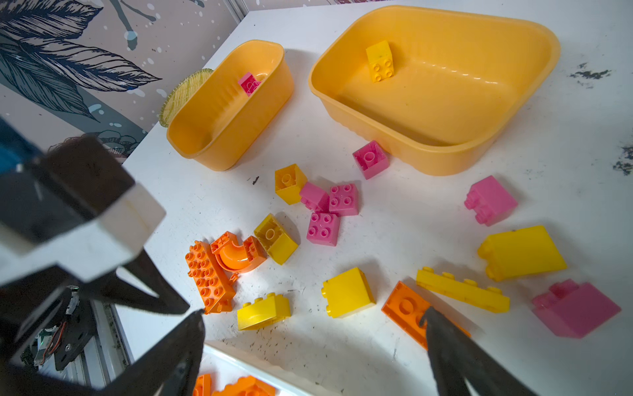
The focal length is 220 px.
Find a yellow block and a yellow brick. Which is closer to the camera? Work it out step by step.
Yellow block: pixel (522, 252), depth ≈ 17.1 cm
Yellow brick: pixel (346, 290), depth ≈ 21.0 cm
Compare the depths: 17.1 < 21.0
Closer to the camera: yellow block
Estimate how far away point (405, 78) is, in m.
0.33
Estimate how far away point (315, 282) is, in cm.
25.6
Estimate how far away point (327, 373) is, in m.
0.21
